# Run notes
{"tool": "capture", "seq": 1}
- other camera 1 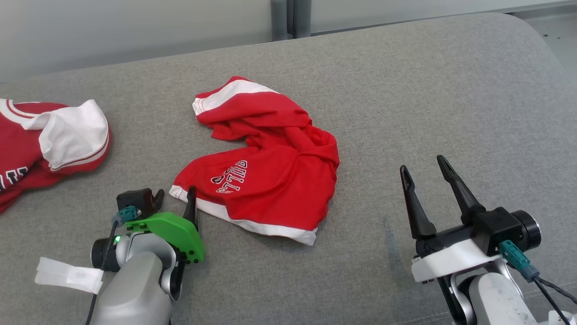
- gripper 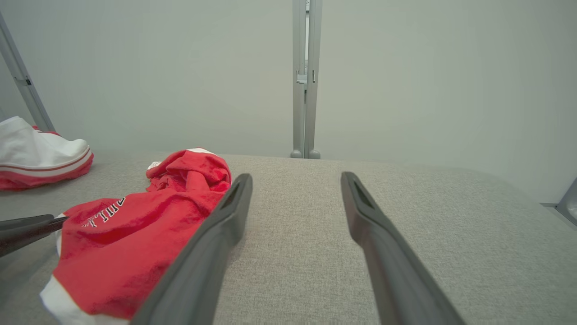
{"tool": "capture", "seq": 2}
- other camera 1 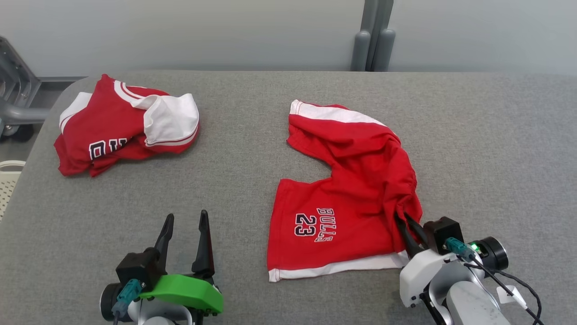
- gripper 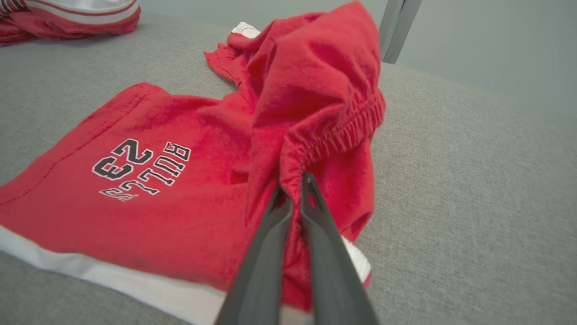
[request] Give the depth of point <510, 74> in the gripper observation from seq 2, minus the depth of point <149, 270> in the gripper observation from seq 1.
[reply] 14.2 inches
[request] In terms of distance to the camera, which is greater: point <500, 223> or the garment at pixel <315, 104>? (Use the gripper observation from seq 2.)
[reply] point <500, 223>
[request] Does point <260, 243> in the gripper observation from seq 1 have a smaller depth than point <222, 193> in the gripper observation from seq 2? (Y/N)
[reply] N
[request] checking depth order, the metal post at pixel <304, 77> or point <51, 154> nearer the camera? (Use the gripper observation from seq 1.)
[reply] point <51, 154>
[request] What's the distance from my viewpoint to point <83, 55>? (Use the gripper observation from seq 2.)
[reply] 10.3 inches
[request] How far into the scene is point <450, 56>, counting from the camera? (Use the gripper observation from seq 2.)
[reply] 21.4 inches
